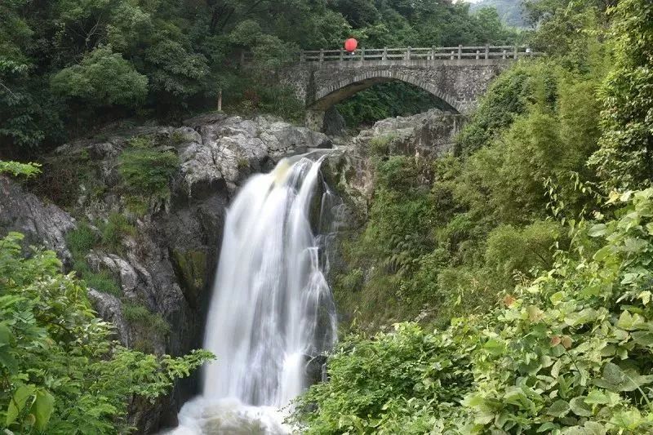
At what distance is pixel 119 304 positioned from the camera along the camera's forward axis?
11.2 m

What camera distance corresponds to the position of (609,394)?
291cm

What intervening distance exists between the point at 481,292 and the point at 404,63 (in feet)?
41.0

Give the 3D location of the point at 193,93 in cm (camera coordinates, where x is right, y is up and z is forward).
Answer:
(-445, 417, 1864)

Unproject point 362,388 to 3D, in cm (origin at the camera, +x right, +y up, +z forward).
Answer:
(34, -160, 520)

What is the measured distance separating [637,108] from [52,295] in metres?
7.08

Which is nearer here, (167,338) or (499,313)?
(499,313)

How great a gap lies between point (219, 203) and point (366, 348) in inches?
382

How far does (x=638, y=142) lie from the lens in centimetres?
721

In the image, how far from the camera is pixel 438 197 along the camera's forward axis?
12500 mm

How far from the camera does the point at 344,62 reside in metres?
21.2

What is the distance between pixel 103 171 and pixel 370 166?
710 centimetres

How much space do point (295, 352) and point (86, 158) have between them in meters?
7.87

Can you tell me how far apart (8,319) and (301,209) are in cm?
1168

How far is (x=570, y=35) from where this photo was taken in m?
13.9

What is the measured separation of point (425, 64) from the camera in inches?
755

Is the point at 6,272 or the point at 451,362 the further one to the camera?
the point at 451,362

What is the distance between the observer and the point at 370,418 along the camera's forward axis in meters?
4.64

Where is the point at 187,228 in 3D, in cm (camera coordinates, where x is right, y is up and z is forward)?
(-345, -26, 1377)

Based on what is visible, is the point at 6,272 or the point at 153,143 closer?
the point at 6,272

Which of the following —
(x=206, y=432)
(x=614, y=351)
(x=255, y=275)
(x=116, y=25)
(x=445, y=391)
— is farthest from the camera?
(x=116, y=25)

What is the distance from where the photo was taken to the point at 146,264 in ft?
42.4

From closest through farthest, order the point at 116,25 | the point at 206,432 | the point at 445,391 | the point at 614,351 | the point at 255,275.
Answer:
the point at 614,351, the point at 445,391, the point at 206,432, the point at 255,275, the point at 116,25
